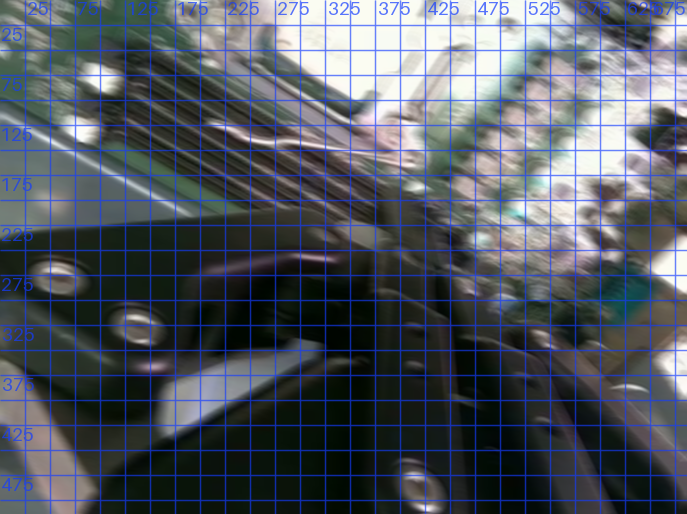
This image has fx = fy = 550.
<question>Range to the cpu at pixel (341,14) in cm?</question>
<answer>17.7 cm</answer>
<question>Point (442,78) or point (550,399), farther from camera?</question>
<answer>Point (442,78)</answer>
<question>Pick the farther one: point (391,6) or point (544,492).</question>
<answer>Point (391,6)</answer>
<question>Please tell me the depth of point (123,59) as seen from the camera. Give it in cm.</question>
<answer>18.1 cm</answer>
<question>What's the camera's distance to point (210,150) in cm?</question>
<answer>20.8 cm</answer>
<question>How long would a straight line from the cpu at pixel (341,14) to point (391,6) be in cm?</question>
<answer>1.6 cm</answer>
